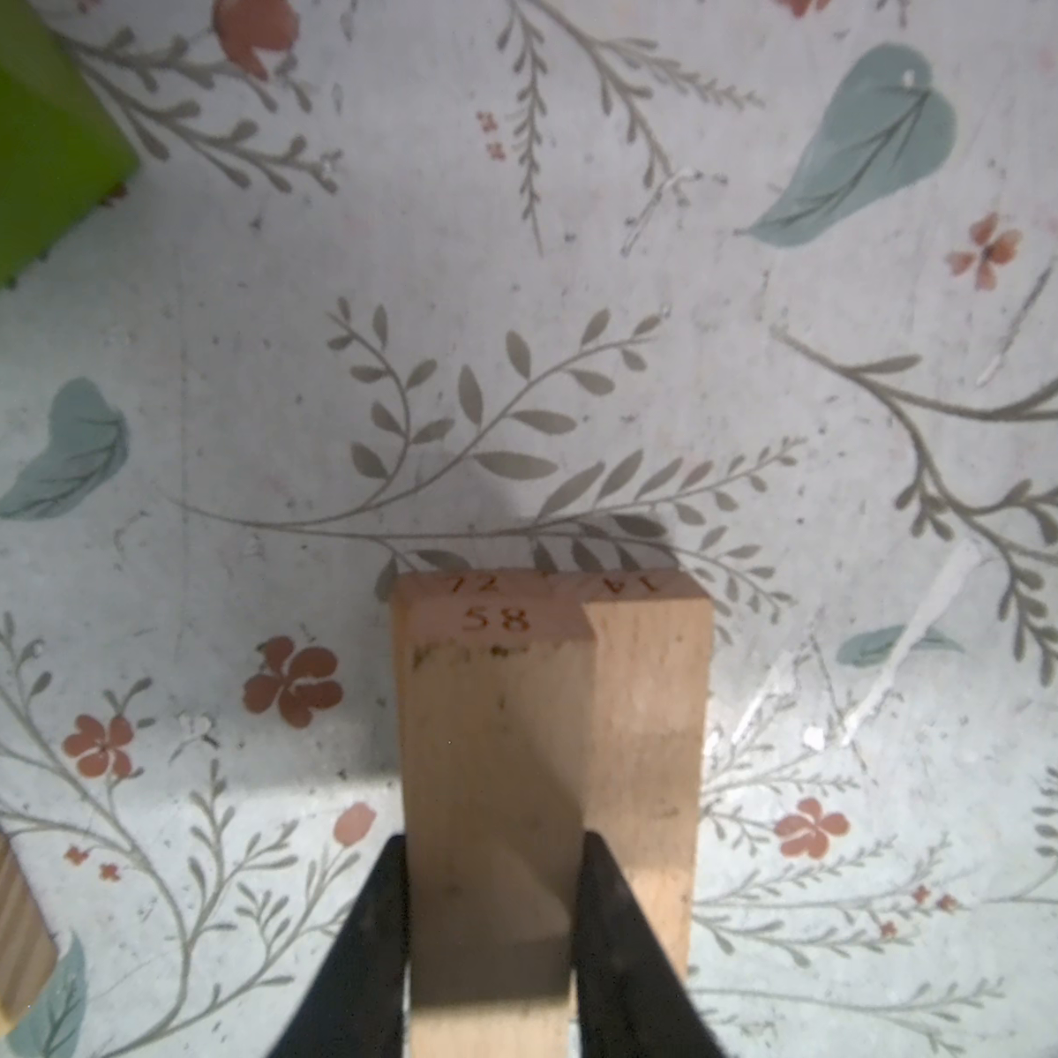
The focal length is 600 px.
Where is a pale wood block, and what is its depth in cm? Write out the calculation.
Location: (490, 734)
Opposite edges: (406, 818), (581, 818)
Size in pixels = 581 - 406 = 175 px
Real size ≈ 2.4 cm
Distance = focal length * real size / size in pixels = 600 * 2.4 / 175 = 8.2 cm
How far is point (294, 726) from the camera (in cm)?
10.8
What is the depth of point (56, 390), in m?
0.092
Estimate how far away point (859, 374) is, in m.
0.099
